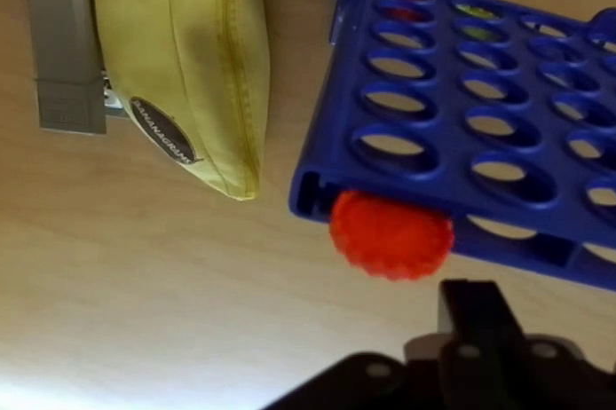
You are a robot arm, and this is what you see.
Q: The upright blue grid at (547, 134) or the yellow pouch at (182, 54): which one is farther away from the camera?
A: The yellow pouch, it's more distant.
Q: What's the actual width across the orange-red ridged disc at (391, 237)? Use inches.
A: Probably around 0.8 inches.
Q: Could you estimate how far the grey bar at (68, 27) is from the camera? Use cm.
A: I'd say 36.5 centimetres.
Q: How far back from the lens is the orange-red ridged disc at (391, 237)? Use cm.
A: 16.3 centimetres, roughly.
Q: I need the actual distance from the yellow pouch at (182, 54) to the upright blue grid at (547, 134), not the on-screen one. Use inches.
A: About 9.4 inches, straight-line.
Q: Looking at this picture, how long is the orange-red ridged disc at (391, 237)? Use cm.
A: I'd guess 3.1 centimetres.
